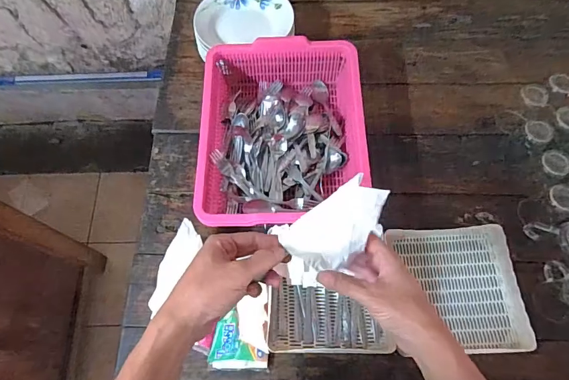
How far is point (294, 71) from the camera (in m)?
0.74
